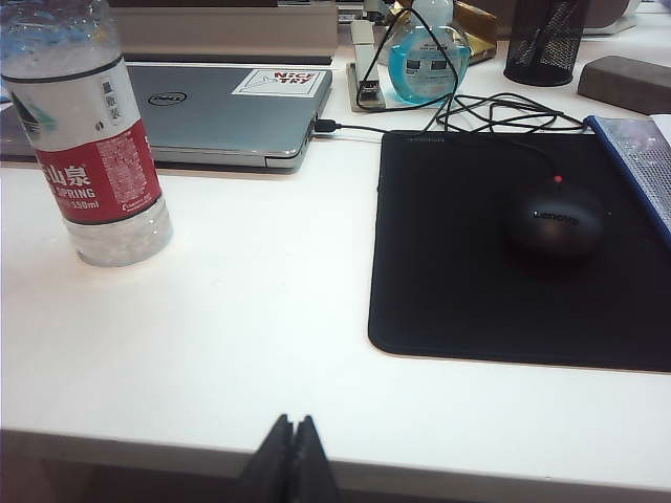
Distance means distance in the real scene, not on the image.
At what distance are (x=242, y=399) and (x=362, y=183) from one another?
0.221 m

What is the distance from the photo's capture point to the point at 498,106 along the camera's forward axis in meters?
0.528

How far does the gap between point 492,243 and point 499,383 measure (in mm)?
113

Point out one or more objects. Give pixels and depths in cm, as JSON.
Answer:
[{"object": "bottle", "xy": [88, 136], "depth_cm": 26.5}, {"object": "laptop", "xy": [226, 110], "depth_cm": 47.7}, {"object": "mouse", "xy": [556, 220], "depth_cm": 29.7}]

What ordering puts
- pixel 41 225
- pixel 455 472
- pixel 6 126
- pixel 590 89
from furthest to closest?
pixel 590 89 → pixel 6 126 → pixel 41 225 → pixel 455 472

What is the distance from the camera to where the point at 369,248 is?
328 mm

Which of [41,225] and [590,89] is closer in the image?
[41,225]

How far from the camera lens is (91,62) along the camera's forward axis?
0.812 ft

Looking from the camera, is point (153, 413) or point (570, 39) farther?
point (570, 39)

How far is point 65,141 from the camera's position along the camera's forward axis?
26.2 cm

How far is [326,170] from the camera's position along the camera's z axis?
420 mm

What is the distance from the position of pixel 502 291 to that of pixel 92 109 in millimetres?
253

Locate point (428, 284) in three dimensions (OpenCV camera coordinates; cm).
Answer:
(5.3, 2.1, 29.3)

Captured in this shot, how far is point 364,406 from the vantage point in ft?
0.753

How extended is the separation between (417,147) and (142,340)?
292 mm

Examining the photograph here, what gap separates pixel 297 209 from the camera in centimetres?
37.1

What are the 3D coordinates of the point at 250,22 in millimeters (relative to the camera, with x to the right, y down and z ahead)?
(-136, -338, 711)

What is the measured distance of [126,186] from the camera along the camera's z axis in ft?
0.957
